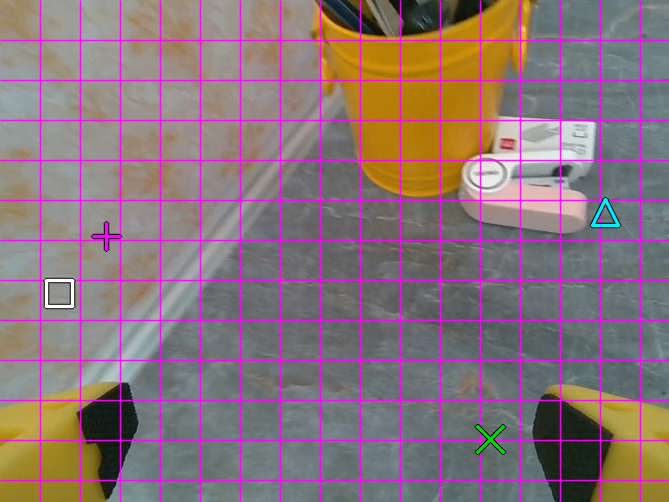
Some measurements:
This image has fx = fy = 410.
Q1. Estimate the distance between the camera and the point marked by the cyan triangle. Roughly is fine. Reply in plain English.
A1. The point marked by the cyan triangle is at a depth of 23 cm.

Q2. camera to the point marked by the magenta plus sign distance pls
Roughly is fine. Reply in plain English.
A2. The depth of the point marked by the magenta plus sign is 28 cm.

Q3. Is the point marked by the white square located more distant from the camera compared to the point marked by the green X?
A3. Yes.

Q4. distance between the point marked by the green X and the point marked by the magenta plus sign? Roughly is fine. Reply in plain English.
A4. The direct distance between the point marked by the green X and the point marked by the magenta plus sign works out to 27 cm.

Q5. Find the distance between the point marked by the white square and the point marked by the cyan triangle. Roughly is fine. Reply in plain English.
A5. The distance from the point marked by the white square to the point marked by the cyan triangle is 34 cm.

